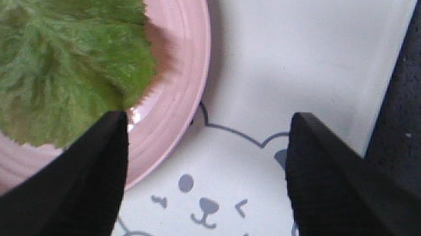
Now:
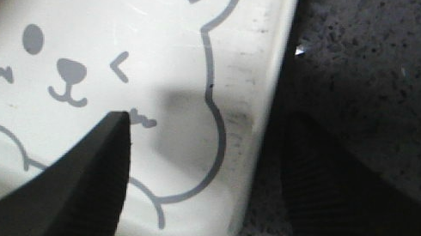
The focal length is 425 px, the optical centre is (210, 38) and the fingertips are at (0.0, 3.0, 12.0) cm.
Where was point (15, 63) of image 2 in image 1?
[170, 196]
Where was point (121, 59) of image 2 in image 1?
[243, 203]
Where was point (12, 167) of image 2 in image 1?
out of view
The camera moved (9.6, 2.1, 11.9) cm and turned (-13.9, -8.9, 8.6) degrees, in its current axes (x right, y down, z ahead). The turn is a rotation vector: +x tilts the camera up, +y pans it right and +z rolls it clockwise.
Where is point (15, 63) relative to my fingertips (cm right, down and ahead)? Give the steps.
Match in image 1: (170, 196)
Lens distortion: small
With the camera's turn undone = (170, 196) rotated by (13.9, 8.9, -8.6) degrees = (252, 86)
Parallax in x = 252 - 15 = 237 px
Pixels from centre = 252 - 210 = 42 px
Depth = (focal length · move right - pixels from centre · move ahead) / parallax = (425 · 9.6 - 42 · 11.9) / 237 = (4080 - 499.8) / 237 = 3580.2 / 237 = 15.1 cm
Right of the camera = (x - centre x) · depth / focal length = (15 - 210) · 15.1 / 425 = -6.9 cm
Down from the camera = (y - centre y) · depth / focal length = (63 - 38) · 15.1 / 425 = 0.9 cm
Offset = (right, down, depth) - fingertips = (-6.9, 0.9, 15.1) - (0.0, 3.0, 12.0) = (-6.9, -2.1, 3.1) cm
Is that point where the fingertips would close? no
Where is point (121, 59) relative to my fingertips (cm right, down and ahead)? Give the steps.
Match in image 1: (243, 203)
Lens distortion: small
With the camera's turn undone = (243, 203) rotated by (13.9, 8.9, -8.6) degrees = (323, 84)
Parallax in x = 323 - 121 = 202 px
Pixels from centre = 323 - 210 = 113 px
Depth = (focal length · move right - pixels from centre · move ahead) / parallax = (425 · 9.6 - 113 · 11.9) / 202 = (4080 - 1344.7) / 202 = 2735.3 / 202 = 13.5 cm
Right of the camera = (x - centre x) · depth / focal length = (121 - 210) · 13.5 / 425 = -2.8 cm
Down from the camera = (y - centre y) · depth / focal length = (59 - 38) · 13.5 / 425 = 0.7 cm
Offset = (right, down, depth) - fingertips = (-2.8, 0.7, 13.5) - (0.0, 3.0, 12.0) = (-2.8, -2.3, 1.5) cm
Is that point where the fingertips would close? no
